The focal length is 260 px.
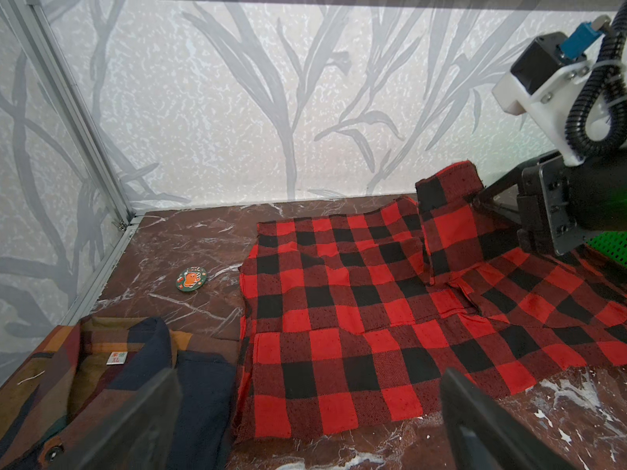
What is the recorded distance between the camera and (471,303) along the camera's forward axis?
40.7 cm

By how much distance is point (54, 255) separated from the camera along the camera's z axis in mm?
435

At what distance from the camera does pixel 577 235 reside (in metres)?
0.206

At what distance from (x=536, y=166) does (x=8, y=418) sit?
0.539 metres

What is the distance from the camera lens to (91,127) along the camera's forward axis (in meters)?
0.497

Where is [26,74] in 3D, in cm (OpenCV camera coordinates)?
(-45.1, -23.6, 40.5)

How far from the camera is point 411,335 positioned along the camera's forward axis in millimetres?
369

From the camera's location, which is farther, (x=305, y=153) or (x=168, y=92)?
(x=305, y=153)

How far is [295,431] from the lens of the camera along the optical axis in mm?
274

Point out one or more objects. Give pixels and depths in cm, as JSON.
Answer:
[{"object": "brown plaid shirt", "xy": [195, 391], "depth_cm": 27.3}]

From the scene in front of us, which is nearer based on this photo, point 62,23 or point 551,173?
point 551,173

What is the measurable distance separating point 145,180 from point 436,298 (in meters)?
0.630

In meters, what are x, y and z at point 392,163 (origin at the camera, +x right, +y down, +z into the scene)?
(0.196, -0.167, 0.660)

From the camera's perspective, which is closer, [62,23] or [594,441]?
[594,441]

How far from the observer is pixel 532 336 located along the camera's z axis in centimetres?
36.9

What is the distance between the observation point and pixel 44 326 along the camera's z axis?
1.329ft

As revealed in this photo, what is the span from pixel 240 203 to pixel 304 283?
1.048 feet

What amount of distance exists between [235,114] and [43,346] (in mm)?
459
